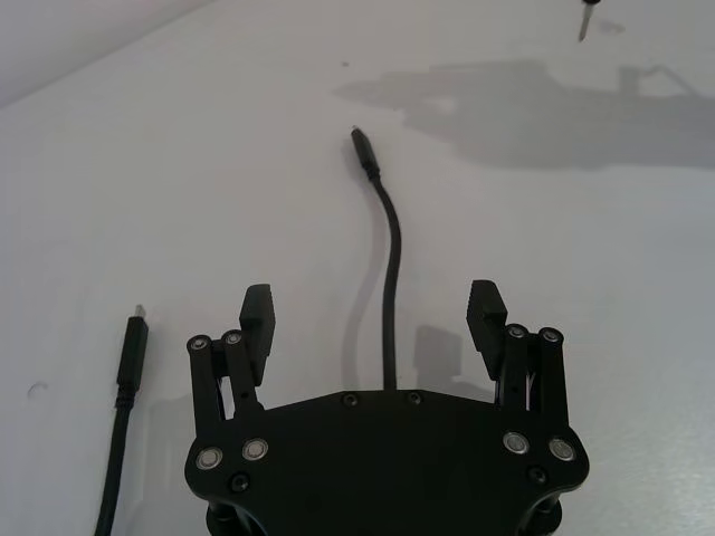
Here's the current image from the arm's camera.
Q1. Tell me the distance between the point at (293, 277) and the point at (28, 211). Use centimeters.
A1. approximately 19 cm

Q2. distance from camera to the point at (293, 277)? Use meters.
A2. approximately 0.22 m

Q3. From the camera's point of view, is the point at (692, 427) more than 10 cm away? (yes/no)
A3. yes

